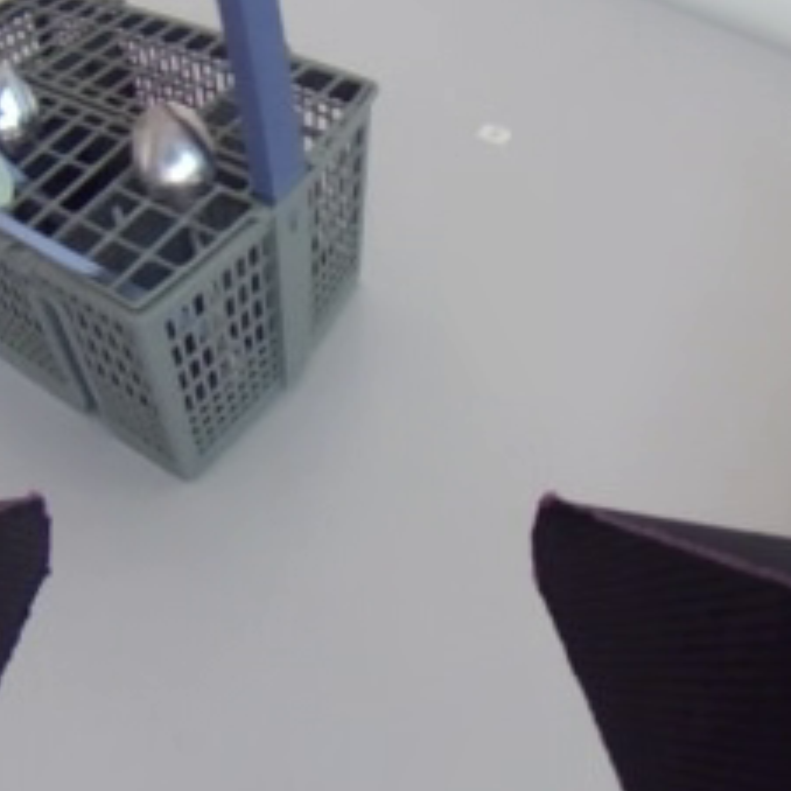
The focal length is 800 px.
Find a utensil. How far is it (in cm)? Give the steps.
Pixel: (173, 162)
Endpoints: (173, 106), (173, 204)
Span in pixels = 204 - 106 = 98 px
Physical span ≈ 3.4 cm
Depth = focal length * physical span / span in pixels = 800 * 3.4 / 98 = 27.8 cm
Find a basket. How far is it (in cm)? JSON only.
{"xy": [159, 306], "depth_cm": 24.9}
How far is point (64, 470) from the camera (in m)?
0.34
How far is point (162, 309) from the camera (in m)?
0.25
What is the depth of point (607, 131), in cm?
48.1
